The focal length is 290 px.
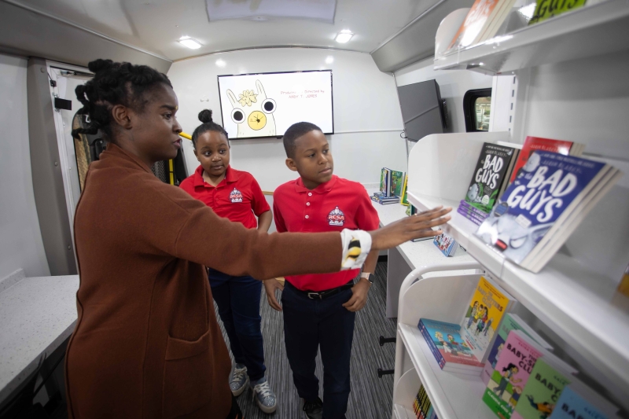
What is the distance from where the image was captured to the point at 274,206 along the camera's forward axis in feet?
5.27

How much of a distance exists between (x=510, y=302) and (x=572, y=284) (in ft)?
1.32

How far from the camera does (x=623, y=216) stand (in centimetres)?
66

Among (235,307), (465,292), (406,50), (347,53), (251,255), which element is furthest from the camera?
(347,53)

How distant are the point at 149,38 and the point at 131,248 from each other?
2502 millimetres

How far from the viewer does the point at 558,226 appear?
515 mm

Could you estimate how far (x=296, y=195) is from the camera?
1455 mm

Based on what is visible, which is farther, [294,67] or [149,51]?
[294,67]

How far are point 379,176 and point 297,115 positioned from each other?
1343 mm

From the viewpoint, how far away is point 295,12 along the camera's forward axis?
7.44 ft

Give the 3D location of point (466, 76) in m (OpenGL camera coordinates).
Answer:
(1.11, 0.97, -2.12)

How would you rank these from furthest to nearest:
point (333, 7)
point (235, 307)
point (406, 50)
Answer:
1. point (406, 50)
2. point (333, 7)
3. point (235, 307)

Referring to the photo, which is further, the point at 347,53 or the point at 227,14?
the point at 347,53

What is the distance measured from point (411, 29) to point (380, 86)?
1.32m

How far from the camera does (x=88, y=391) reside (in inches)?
33.1

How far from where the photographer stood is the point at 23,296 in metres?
1.76

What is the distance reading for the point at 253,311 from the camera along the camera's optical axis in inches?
70.5

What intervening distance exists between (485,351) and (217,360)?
0.90m

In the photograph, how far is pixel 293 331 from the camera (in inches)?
58.6

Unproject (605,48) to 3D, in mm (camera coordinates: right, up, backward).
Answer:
(625, 346, -624)

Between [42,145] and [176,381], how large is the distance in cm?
214

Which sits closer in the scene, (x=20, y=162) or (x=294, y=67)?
(x=20, y=162)

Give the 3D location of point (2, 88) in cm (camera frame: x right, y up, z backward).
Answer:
(-197, 77, -184)
